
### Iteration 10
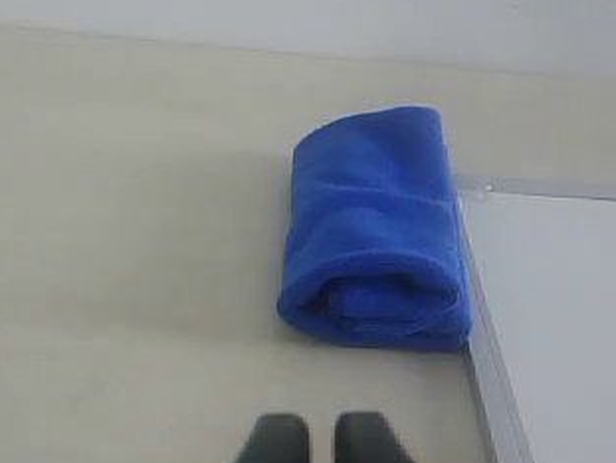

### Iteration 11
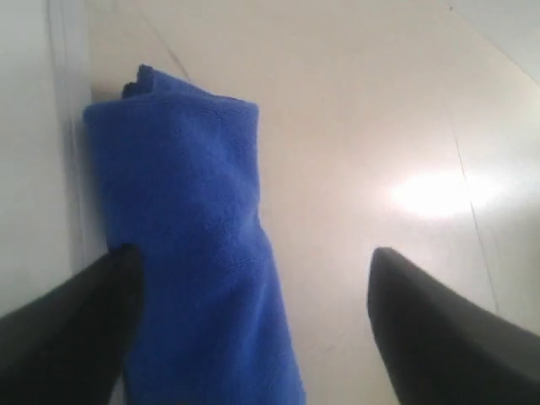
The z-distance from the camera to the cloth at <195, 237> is 164 mm.
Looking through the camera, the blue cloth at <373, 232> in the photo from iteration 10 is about 415 mm away.
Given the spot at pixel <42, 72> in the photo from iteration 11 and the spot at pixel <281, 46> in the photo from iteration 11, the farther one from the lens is the spot at pixel <281, 46> in the photo from iteration 11.
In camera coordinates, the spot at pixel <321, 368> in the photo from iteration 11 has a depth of 238 mm.
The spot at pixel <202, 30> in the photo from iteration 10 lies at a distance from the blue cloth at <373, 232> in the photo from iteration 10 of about 308 mm.
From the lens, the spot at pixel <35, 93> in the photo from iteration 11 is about 170 mm away.
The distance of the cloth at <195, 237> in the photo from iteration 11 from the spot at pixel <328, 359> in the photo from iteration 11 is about 131 mm.
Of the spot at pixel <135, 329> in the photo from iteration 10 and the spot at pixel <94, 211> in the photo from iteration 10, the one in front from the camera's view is the spot at pixel <135, 329> in the photo from iteration 10.
